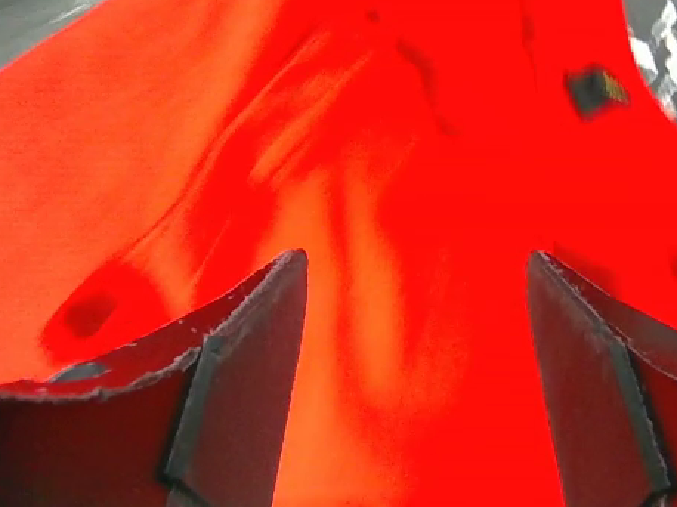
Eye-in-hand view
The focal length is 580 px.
[request] What about the small black tag, within 20cm of the jaw tips? Return JSON.
[reply] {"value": true}
[request] how far sideways is the red cloth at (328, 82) from the tool tip
Measure in cm. Round it. Return JSON. Positive means right.
[reply] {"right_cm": -3}
[request] In the direction the gripper is pointing, how far off is the red cloth in cm? Round it. Return JSON.
[reply] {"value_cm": 7}
